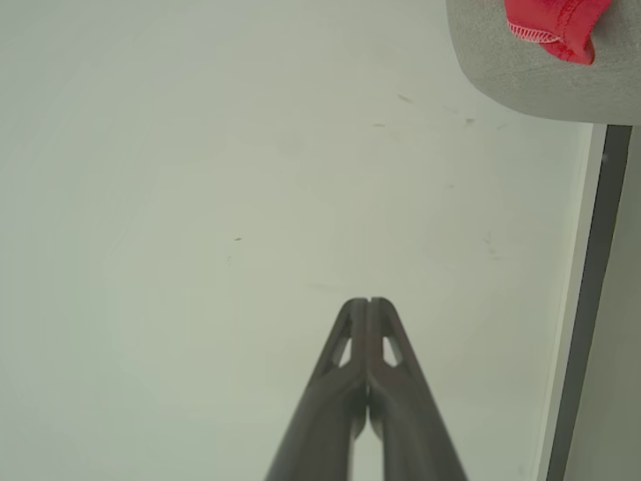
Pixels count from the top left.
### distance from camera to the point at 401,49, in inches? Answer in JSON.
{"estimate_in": 22.9}

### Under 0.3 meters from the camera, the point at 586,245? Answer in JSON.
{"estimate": false}

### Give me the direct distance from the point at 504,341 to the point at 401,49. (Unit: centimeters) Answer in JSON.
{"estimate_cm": 49.9}

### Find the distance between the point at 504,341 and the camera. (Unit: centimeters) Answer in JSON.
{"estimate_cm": 72.8}

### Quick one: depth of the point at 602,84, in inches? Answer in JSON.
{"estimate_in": 9.4}

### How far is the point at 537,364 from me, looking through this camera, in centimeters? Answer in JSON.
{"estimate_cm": 74.6}

